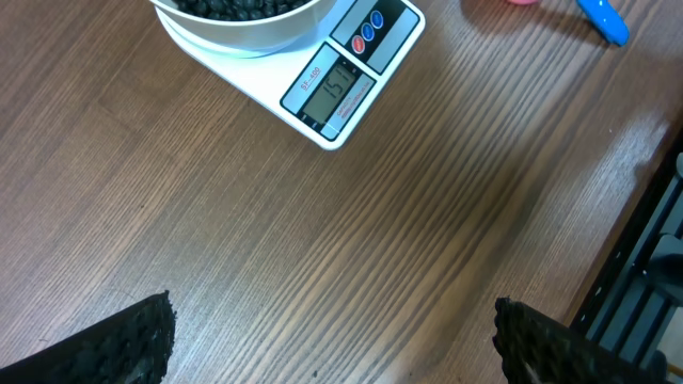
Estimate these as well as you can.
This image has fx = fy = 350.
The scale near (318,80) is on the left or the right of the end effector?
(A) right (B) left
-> B
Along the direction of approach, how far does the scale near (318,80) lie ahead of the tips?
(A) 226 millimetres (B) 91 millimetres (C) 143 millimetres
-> A
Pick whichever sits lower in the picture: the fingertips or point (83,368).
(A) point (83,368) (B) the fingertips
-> A
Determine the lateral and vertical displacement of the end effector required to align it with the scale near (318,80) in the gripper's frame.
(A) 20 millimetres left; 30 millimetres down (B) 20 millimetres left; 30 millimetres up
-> B
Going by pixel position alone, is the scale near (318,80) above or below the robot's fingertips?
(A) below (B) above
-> B
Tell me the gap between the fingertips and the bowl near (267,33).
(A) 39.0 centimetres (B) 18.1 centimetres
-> B
